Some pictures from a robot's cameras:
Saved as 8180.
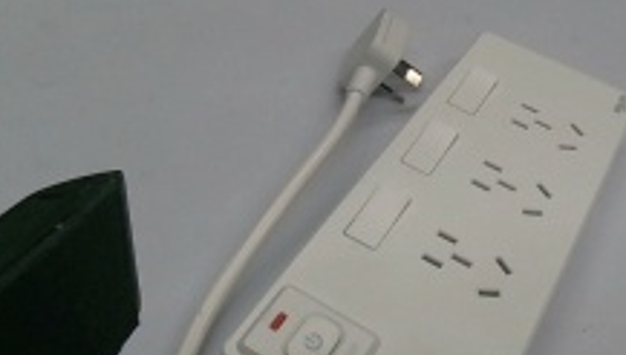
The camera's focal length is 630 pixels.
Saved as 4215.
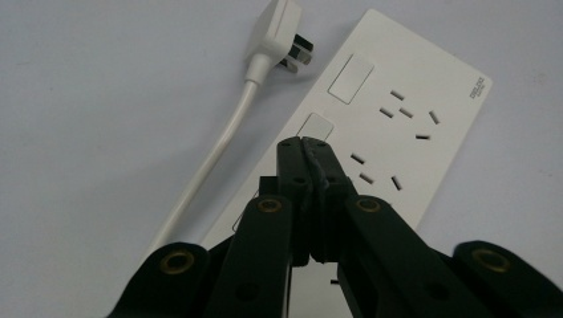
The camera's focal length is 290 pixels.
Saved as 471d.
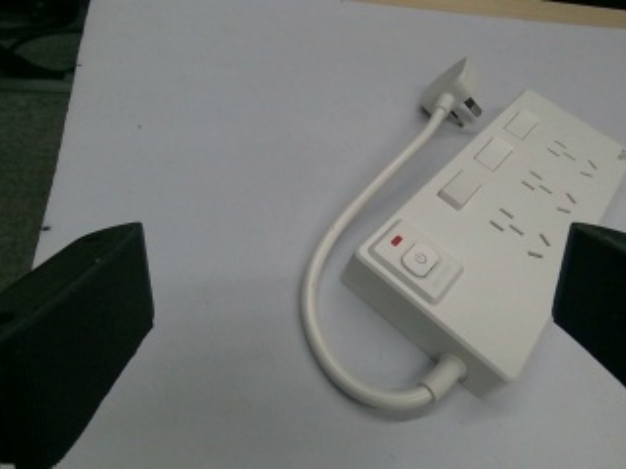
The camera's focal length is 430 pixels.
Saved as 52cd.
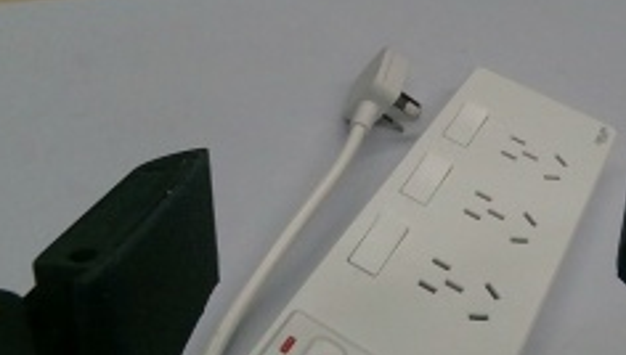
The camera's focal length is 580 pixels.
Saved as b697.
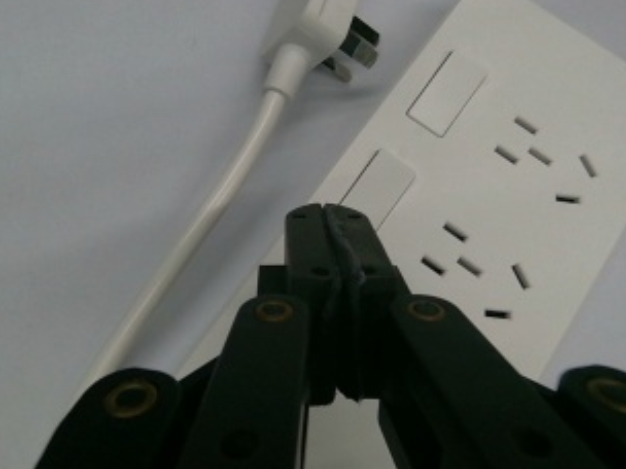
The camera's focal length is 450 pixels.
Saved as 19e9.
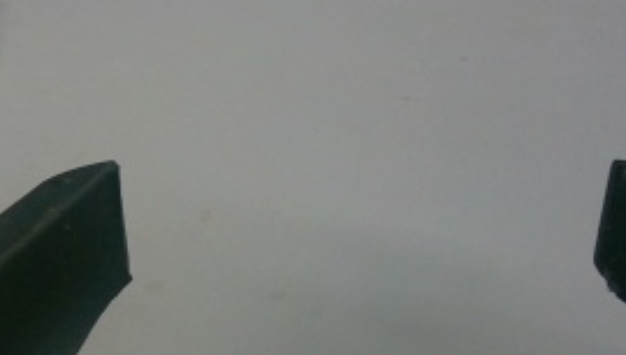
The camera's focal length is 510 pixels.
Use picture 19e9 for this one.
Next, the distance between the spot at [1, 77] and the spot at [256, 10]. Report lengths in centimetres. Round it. 18 centimetres
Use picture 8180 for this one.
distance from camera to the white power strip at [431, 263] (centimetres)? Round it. 22 centimetres
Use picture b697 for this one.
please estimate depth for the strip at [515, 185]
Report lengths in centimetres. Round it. 14 centimetres
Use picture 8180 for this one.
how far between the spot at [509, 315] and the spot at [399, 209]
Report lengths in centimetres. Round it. 6 centimetres
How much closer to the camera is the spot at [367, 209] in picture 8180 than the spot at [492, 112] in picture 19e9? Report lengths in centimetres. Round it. 4 centimetres
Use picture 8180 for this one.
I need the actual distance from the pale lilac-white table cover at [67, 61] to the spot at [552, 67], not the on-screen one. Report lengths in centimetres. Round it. 24 centimetres
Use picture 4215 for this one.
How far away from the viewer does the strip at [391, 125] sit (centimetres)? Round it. 15 centimetres
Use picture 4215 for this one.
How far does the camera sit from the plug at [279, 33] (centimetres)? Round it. 15 centimetres
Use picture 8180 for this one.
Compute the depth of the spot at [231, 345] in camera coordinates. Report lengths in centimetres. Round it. 21 centimetres
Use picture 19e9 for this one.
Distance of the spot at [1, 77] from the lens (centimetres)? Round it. 33 centimetres
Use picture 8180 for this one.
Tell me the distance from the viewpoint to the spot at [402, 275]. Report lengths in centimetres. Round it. 22 centimetres
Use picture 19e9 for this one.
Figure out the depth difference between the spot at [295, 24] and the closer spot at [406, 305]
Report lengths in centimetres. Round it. 12 centimetres
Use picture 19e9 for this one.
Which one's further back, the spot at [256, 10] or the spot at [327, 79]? the spot at [256, 10]
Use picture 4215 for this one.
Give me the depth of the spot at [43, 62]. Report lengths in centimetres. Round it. 18 centimetres
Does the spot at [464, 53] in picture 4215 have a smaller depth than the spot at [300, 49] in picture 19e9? yes
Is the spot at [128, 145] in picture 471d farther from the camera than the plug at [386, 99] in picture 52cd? no
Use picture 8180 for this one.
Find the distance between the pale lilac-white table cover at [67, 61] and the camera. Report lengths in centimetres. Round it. 32 centimetres
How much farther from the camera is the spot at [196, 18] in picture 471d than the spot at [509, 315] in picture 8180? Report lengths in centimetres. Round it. 11 centimetres
